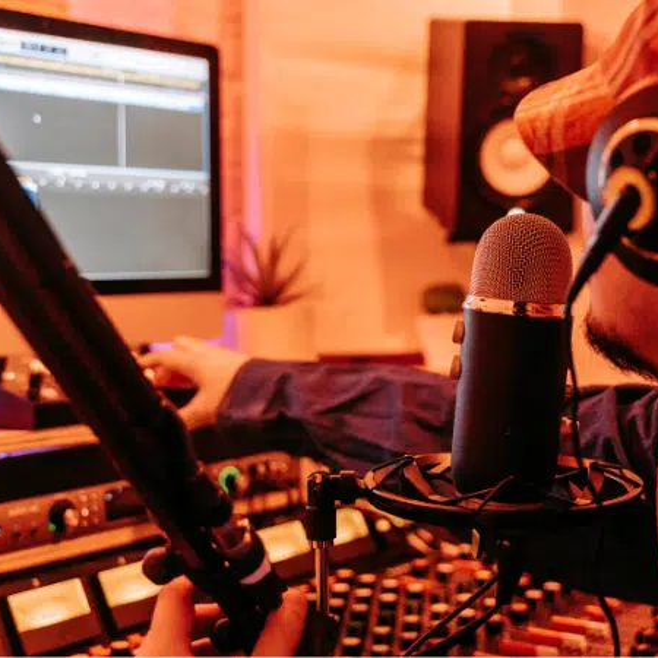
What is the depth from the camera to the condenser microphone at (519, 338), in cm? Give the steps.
Edges: (531, 213), (506, 497)
Physical span across the view: about 19.5 cm
Apparent span = sqrt((531 - 506)^2 + (497 - 213)^2) = 285 px
Focal length: about 880 px
Depth = focal length * physical span / apparent span = 880 * 19.5 / 285 = 60.2 cm
